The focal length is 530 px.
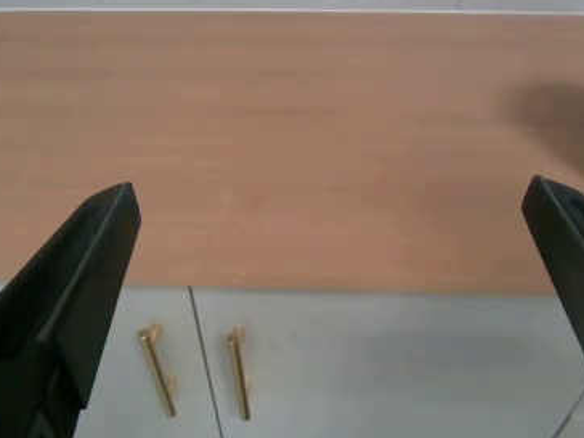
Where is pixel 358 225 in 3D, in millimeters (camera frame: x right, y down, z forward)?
(61, 6, 471)

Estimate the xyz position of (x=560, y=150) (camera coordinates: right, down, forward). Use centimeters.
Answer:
(29.8, -7.6, 57.2)

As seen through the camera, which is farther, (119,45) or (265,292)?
(119,45)

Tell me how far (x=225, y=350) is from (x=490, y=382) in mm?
283

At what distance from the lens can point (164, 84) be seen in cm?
68.6

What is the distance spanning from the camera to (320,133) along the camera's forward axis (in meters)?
0.591

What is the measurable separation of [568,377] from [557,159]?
0.232 meters

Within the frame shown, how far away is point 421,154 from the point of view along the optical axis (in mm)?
561

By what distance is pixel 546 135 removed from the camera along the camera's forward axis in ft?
1.947

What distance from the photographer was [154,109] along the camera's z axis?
0.632 metres

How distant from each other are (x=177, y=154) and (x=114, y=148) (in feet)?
0.232

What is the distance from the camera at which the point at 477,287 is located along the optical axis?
0.425m

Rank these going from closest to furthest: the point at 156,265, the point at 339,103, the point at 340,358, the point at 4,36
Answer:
the point at 156,265 < the point at 340,358 < the point at 339,103 < the point at 4,36

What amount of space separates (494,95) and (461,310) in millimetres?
340

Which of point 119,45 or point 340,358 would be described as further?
point 119,45

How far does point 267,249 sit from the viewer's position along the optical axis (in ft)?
1.465

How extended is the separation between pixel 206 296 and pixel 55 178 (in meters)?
0.205

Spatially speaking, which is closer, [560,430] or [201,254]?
[201,254]

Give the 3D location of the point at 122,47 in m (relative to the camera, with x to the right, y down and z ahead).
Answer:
(-0.253, -0.258, 0.785)

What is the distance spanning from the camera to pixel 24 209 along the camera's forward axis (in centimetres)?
48.8

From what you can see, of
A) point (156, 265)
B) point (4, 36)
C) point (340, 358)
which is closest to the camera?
point (156, 265)

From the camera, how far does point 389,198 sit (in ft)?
1.643

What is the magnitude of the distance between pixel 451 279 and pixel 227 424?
1.244 ft
